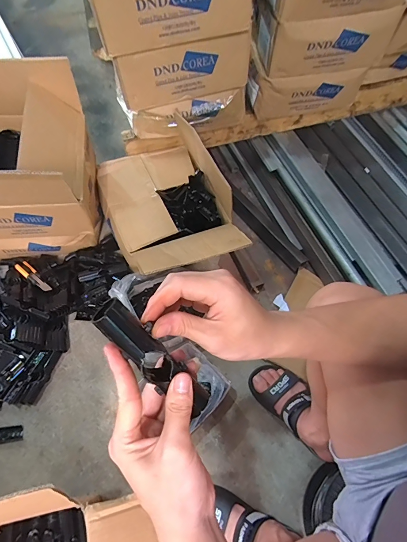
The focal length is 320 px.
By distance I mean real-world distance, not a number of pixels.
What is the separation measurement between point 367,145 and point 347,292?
870 mm

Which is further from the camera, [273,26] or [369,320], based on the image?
[273,26]

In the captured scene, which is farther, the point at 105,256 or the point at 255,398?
the point at 105,256

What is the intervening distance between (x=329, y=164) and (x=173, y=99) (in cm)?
53.9

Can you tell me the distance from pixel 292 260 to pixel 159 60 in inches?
23.22

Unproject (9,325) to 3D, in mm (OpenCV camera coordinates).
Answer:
(-480, 136, 775)

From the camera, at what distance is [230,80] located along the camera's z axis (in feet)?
2.680

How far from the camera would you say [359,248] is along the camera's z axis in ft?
2.969

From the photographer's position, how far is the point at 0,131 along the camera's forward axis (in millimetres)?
828

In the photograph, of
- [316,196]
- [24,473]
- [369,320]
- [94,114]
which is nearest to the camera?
[369,320]

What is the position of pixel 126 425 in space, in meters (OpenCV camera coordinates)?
(-0.064, 0.129, 0.258)

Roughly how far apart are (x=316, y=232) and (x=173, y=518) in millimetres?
859

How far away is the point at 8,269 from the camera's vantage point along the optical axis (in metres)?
0.869

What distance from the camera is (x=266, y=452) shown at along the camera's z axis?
2.382 ft

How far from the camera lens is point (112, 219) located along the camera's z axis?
0.863 m

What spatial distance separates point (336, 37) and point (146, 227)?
2.166ft

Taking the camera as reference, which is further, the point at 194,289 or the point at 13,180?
the point at 13,180

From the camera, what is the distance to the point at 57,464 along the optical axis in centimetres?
68.0

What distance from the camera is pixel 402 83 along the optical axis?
3.514 feet

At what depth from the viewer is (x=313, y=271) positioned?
930 mm

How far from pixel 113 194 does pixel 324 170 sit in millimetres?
658

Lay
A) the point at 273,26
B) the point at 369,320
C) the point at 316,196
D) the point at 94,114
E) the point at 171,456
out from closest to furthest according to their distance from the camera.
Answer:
the point at 171,456, the point at 369,320, the point at 273,26, the point at 316,196, the point at 94,114

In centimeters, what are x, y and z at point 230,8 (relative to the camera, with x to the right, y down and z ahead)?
(5.3, -52.2, 66.9)
